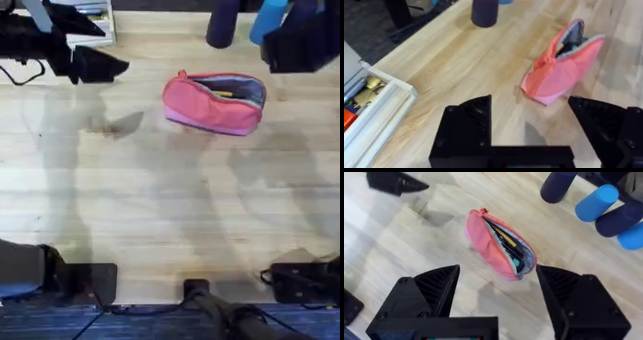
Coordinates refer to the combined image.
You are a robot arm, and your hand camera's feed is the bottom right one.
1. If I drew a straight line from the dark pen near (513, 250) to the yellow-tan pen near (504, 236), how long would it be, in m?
Around 0.045 m.
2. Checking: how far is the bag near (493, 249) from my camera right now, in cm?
Around 43.5 cm.
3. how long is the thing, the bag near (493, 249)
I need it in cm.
Around 22.3 cm.
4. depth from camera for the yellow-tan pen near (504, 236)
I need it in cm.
Around 46.2 cm.
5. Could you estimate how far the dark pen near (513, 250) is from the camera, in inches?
Around 18.5 in.
